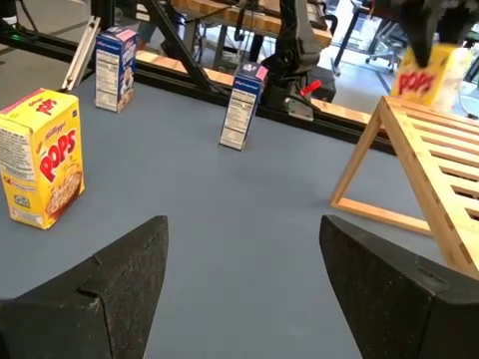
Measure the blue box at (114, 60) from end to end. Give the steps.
Actual span ≈ 12.6 cm
Edges: (111, 109), (117, 27)
Apparent span = √((117 - 111)² + (109 - 27)²) = 82 px
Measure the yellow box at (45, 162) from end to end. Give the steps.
Actual span ≈ 12.5 cm
Edges: (29, 96), (58, 217)
Apparent span = √((58 - 29)² + (217 - 96)²) = 124 px
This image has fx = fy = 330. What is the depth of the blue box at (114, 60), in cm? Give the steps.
Distance = focal length × actual span / apparent span = 330 × 12.6 / 82 = 50.7 cm
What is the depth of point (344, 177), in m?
0.428
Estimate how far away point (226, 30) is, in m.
2.443
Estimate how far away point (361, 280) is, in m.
0.081
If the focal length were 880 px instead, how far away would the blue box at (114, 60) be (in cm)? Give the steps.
Distance = focal length × actual span / apparent span = 880 × 12.6 / 82 = 135.2 cm
